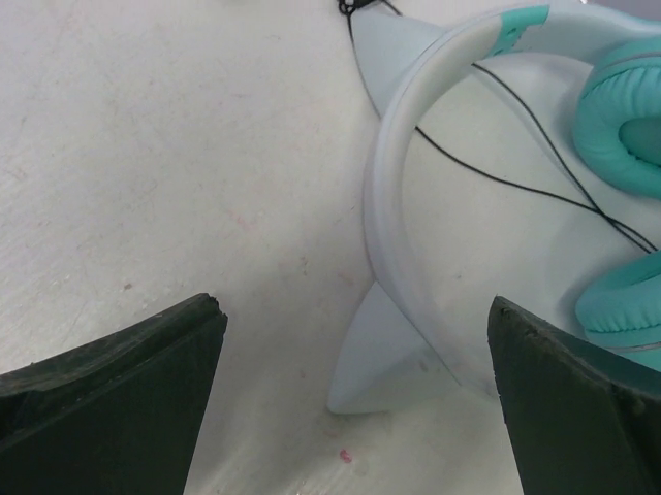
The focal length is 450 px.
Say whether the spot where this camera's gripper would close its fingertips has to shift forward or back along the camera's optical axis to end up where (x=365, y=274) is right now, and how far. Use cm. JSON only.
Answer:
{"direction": "forward", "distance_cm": 3.3}

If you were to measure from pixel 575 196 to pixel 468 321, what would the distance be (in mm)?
89

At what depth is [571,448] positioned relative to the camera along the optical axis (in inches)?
3.21

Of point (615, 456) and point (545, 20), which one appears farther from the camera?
point (545, 20)

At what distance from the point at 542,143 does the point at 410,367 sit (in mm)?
130

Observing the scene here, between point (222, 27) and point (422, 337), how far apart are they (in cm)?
15.2

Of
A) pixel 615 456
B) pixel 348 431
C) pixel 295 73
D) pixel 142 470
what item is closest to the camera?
pixel 615 456

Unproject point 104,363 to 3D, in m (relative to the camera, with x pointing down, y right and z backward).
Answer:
(0.023, -0.044, -0.090)

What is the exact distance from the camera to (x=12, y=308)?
0.502 feet

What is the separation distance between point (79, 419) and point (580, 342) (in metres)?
0.102

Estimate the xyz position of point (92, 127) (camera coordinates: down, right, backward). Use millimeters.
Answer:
(-44, -86, -169)

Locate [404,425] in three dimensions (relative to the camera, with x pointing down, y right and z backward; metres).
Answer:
(0.071, 0.030, -0.175)

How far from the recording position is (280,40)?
193mm

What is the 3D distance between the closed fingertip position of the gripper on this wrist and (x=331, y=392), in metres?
0.043

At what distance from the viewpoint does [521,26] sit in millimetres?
182

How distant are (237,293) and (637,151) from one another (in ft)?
0.628

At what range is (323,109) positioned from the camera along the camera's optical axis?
0.192 m

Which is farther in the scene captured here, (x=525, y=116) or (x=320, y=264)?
(x=525, y=116)

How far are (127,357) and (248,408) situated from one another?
77 millimetres

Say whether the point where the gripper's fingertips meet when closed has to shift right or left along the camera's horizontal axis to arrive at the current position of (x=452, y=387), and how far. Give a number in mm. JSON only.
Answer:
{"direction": "right", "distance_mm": 44}

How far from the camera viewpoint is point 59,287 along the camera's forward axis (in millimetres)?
157

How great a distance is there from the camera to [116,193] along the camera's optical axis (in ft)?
0.547

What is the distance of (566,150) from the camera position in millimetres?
218

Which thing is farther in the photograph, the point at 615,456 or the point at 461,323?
the point at 461,323

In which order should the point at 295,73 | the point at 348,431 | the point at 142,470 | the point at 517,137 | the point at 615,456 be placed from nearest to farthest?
the point at 615,456 → the point at 142,470 → the point at 348,431 → the point at 295,73 → the point at 517,137

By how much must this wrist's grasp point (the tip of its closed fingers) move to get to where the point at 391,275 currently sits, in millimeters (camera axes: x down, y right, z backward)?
(-7, 18, -29)

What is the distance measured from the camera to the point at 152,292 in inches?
6.43
